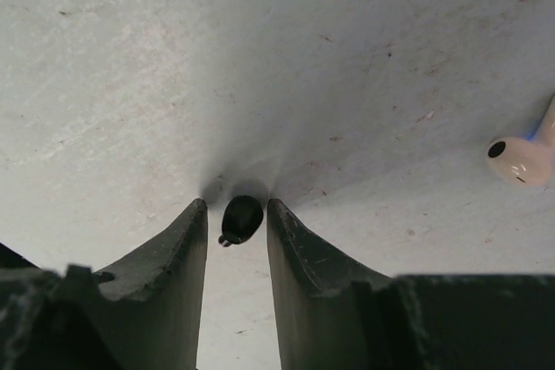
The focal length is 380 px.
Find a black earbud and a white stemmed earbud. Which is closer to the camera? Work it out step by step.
Black earbud: at (240, 217), depth: about 14.3 cm
White stemmed earbud: at (529, 156), depth: about 11.5 cm
Compare the depths: 11.5 < 14.3
Answer: white stemmed earbud
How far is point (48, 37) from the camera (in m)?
0.11
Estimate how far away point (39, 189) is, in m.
0.15
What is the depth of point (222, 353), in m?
0.24
